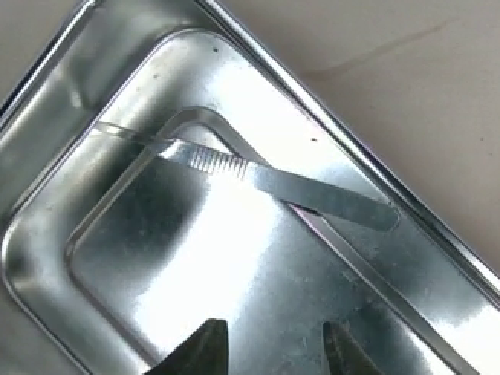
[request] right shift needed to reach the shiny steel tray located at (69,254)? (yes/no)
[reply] No
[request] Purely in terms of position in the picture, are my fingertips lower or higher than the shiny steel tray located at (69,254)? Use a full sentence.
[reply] In the picture, the fingertips appear lower than the shiny steel tray located at (69,254).
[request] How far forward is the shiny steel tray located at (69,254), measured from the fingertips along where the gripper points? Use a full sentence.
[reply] The gripper's remaining advance to be level with the shiny steel tray located at (69,254) is 82 mm.
